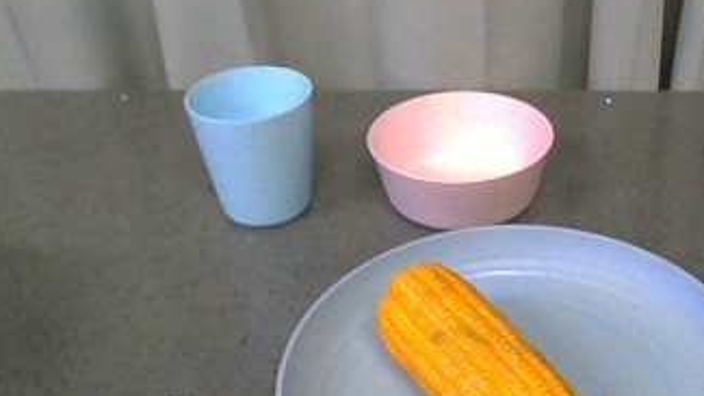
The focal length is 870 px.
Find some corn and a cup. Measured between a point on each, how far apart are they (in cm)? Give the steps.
Corn: at (449, 338), depth ≈ 39.2 cm
Cup: at (271, 137), depth ≈ 50.6 cm
Gap across the image ≈ 14.9 cm
Depth gap = 50.6 − 39.2 = 11.4 cm
Total distance = √(gap across the image² + depth gap²) = √(14.9² + 11.4²) = 18.8 cm
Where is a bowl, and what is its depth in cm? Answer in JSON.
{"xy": [460, 159], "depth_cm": 60.0}
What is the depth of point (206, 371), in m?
0.442
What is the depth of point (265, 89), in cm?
55.6
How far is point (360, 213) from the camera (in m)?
0.565
